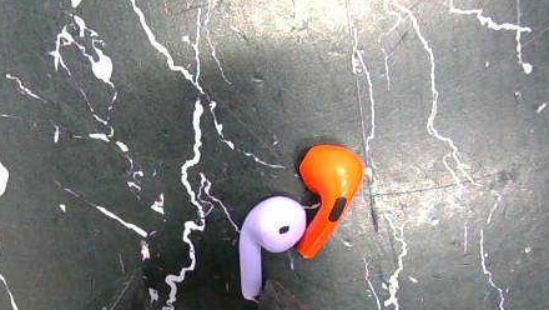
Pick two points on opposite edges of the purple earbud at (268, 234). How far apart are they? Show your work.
True span ≈ 2.7 cm
Edges: (240, 271), (294, 200)
Apparent span = √((294 - 240)² + (271 - 200)²) = 89 px
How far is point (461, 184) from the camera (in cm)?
13.7
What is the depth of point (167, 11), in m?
0.130
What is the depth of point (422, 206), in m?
0.140
